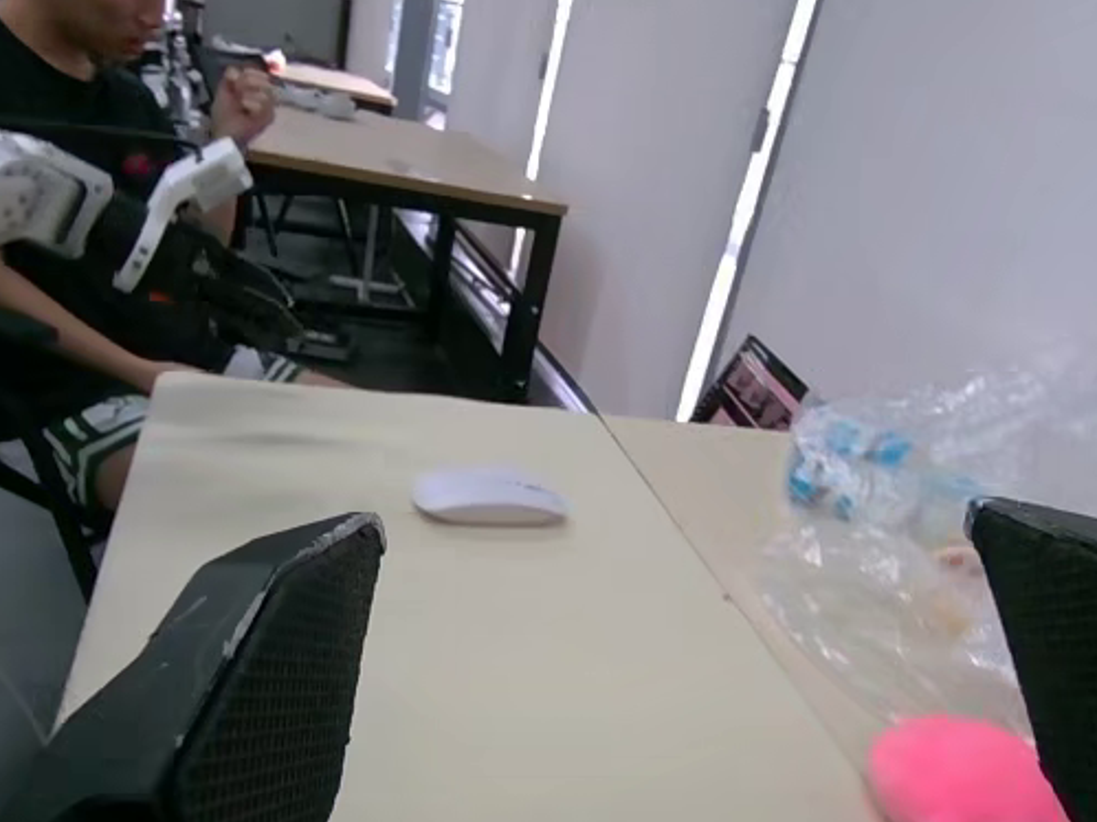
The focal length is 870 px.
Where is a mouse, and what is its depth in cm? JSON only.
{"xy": [491, 497], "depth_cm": 61.1}
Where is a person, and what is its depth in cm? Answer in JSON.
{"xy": [71, 82], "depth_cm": 101.4}
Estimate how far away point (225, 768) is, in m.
0.062
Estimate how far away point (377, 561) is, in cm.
10.7
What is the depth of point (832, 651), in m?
0.548
